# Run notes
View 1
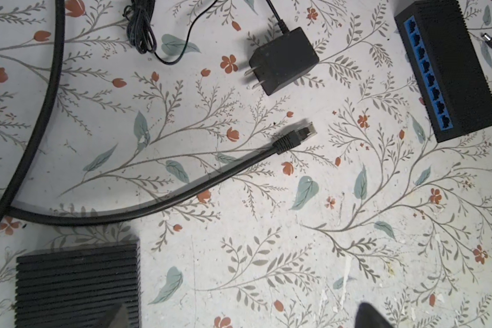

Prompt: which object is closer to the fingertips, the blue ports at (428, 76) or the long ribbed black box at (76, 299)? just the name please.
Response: the long ribbed black box

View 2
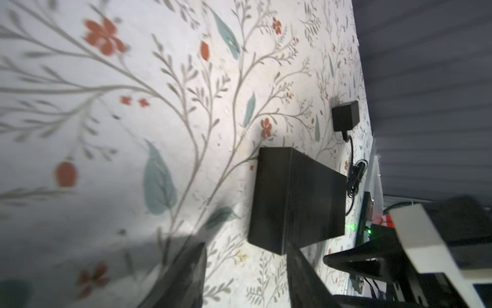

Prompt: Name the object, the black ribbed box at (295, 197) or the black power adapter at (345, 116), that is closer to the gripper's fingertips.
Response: the black ribbed box

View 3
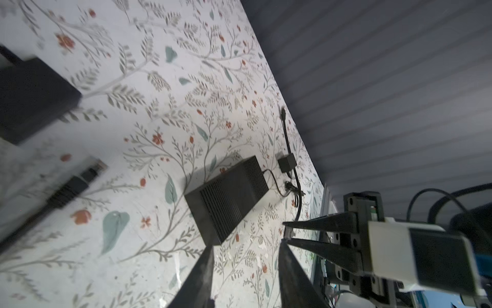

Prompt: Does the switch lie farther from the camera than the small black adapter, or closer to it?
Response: closer

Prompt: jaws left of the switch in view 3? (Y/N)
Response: N

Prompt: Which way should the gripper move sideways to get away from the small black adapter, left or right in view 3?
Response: left

